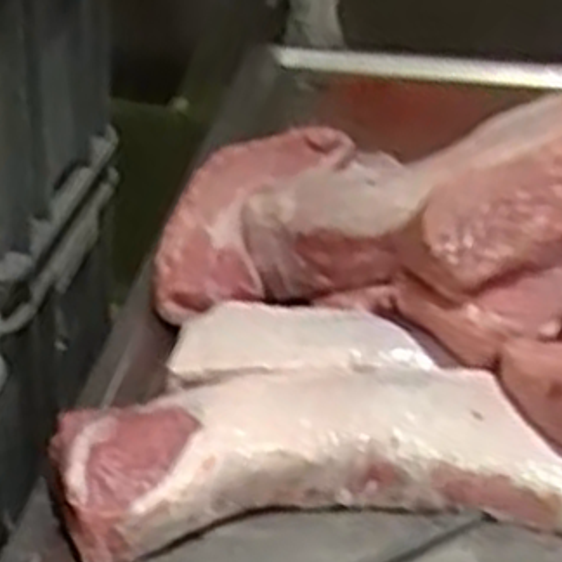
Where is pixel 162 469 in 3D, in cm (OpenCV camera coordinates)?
(-8.2, 13.0, 83.7)

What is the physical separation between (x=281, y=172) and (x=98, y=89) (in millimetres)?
327

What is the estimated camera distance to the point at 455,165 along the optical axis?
112.8cm

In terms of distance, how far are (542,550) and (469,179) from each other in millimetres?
330

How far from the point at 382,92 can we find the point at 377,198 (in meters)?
0.691

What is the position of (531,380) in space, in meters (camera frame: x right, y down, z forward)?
(0.191, 0.077, 0.941)

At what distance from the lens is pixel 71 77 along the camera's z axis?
95.5 centimetres

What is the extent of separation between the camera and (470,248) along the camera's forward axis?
0.957 meters

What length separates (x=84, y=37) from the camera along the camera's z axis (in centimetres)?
94.0

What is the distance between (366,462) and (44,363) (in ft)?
0.842

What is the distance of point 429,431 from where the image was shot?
91.2cm

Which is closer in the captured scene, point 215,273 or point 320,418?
point 320,418

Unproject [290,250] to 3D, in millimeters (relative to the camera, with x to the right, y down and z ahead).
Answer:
(8, -28, 1147)

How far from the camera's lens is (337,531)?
2.965 ft

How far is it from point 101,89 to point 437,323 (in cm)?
32.9

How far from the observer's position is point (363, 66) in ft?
5.992

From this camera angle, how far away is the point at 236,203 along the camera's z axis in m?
1.217

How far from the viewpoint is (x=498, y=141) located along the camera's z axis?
1.094 meters

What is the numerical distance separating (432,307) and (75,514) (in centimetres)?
34.8
